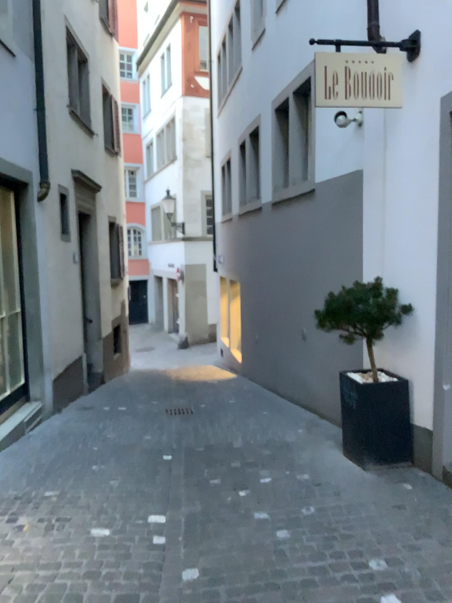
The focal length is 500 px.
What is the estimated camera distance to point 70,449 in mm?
4766

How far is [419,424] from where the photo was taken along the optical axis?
13.1ft

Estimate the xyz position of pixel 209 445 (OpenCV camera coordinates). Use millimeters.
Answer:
(-153, 1479, 4973)

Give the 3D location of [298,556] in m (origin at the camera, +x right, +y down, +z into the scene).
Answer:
(0.39, 1.39, 2.69)

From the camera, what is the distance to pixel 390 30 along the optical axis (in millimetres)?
4168

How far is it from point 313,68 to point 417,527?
324 centimetres

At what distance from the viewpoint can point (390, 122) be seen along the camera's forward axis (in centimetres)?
428

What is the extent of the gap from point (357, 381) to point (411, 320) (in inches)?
26.9

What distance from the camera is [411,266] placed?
13.2ft

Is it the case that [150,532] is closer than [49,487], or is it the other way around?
[150,532]

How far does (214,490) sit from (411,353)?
1.88 m

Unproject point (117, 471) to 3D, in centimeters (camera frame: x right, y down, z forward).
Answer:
(-89, 146, 420)

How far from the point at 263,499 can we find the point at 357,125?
115 inches

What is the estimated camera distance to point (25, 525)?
311 cm

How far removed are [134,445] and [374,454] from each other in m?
2.29

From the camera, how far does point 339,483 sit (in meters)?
3.76

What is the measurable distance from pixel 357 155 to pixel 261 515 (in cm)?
301

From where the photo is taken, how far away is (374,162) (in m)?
4.50

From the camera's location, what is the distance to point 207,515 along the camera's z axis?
3.28 m
